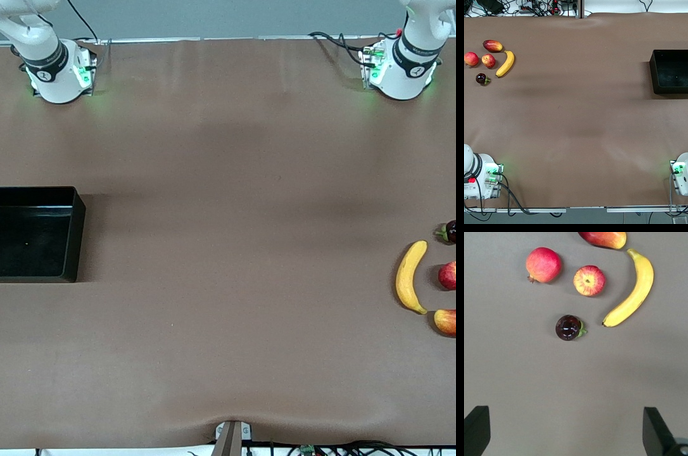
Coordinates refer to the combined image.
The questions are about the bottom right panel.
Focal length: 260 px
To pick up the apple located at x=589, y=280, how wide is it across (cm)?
Approximately 6.8 cm

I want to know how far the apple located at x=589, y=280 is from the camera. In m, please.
Approximately 0.574 m

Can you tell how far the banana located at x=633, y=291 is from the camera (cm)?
Approximately 60.0 cm

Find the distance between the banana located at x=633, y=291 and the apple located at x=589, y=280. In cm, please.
Approximately 10.8 cm

